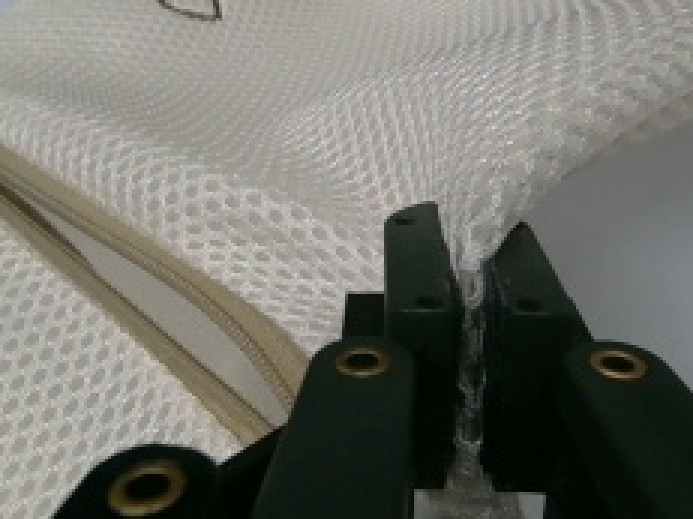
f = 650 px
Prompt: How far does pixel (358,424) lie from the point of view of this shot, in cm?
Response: ~6 cm

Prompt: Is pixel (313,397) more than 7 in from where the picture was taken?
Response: No

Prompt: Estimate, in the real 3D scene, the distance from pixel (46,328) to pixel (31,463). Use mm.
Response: ~36 mm

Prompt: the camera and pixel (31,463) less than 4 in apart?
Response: No

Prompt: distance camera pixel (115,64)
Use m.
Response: ~0.25 m

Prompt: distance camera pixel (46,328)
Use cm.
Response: ~17 cm

